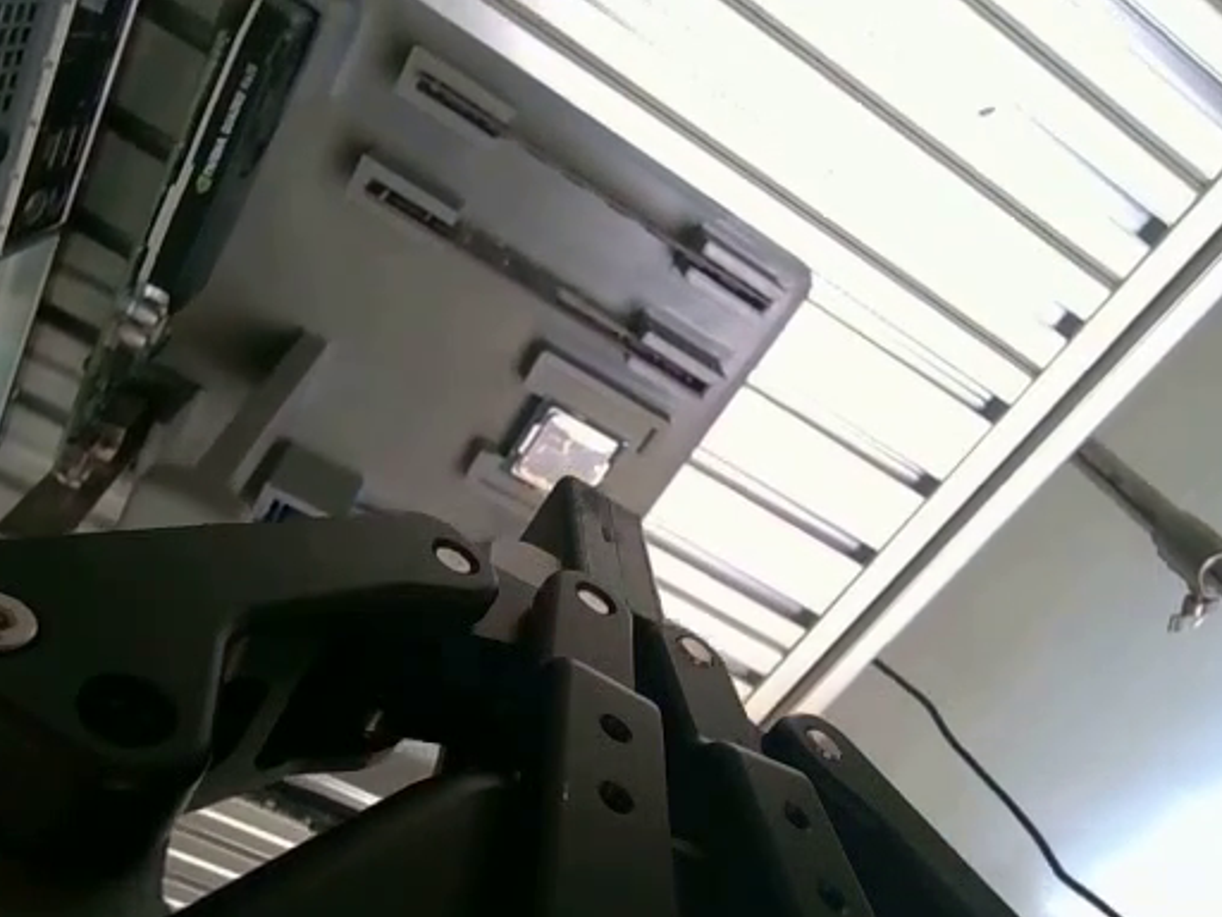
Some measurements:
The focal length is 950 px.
> Does the square silver processor chip at (559, 447) stretch wider than 0.08 m? Yes or no?
No
> what is distance of the square silver processor chip at (559, 447) to the camera
No need to be exact.
About 0.36 m
